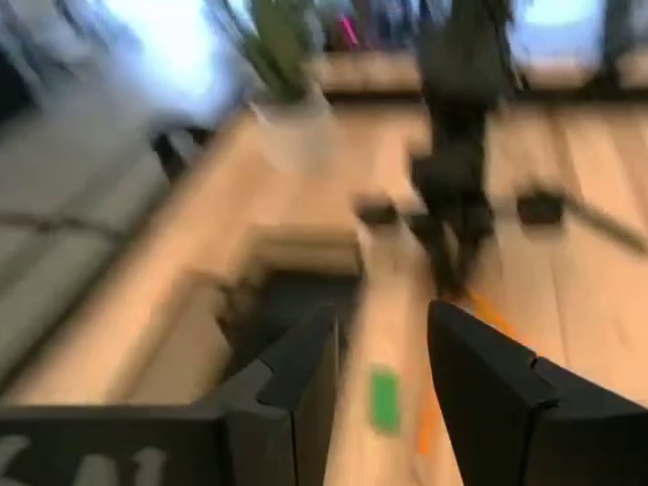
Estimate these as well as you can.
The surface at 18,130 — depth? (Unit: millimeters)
The depth is 2806 millimeters.
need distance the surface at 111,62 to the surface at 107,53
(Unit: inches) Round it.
approx 10 inches
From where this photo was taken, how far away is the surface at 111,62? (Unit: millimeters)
The depth is 3465 millimeters.
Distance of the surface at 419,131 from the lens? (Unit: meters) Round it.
Around 0.60 meters.
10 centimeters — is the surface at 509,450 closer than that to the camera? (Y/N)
Y
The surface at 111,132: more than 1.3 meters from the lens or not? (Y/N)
Y
